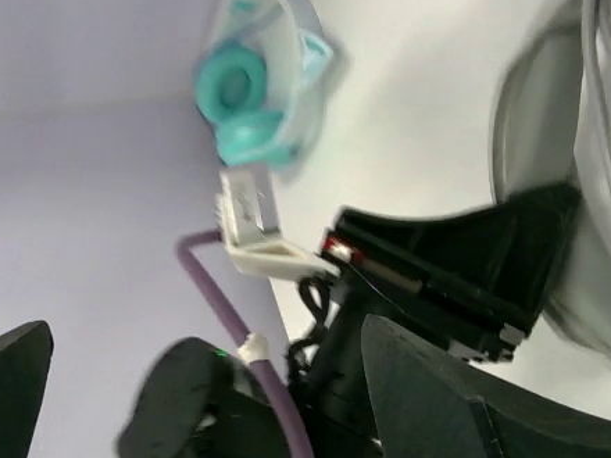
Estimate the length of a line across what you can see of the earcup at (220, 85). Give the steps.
True size ~ 8.3 cm
Opposite edges: (195, 96), (264, 68)
Apparent size = sqrt((264 - 195)**2 + (96 - 68)**2) = 74 px
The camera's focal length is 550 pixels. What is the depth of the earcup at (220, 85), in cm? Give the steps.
Depth = focal length * true size / apparent size = 550 * 8.3 / 74 = 61.7 cm
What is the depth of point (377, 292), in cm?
24.1
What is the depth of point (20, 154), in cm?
78.9
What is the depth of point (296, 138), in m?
0.535
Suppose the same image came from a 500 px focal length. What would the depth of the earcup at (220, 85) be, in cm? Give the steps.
Depth = focal length * true size / apparent size = 500 * 8.3 / 74 = 56.1 cm
